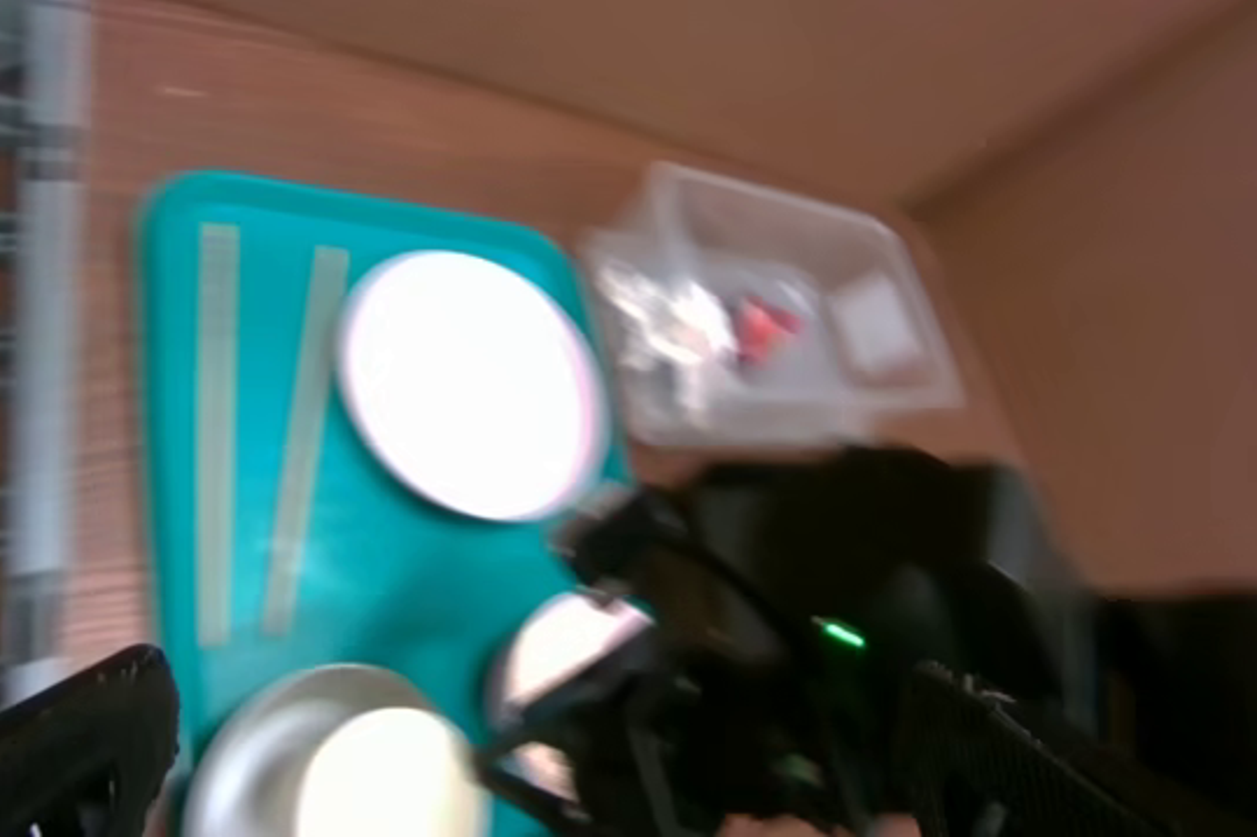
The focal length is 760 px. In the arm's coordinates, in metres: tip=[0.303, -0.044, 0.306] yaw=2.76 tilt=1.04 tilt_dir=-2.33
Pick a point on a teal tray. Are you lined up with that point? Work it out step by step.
Teal tray: pixel (423, 581)
Spot straight below the gripper: (149, 767)
Error right in the image ≈ 0.124 m
Error up in the image ≈ 0.102 m
Image right, in the arm's axes = (cos(yaw), sin(yaw)) = (cos(2.76), sin(2.76)) = (-0.928, 0.372)
Image up, in the arm's axes = (-sin(yaw), cos(yaw)) = (-0.372, -0.928)
Move = error right × image right + error up × image up = 0.124 × (-0.928, 0.372) + 0.102 × (-0.372, -0.928) = (-0.153, -0.049) m
New position = tip + move = (0.303, -0.044) + (-0.153, -0.049) = (0.150, -0.093) m
Distance to move = √((-0.153)² + (-0.049)²) = 0.161 m
Lined up (within 0.02 m)? 0.161 ≥ 0.02, so no
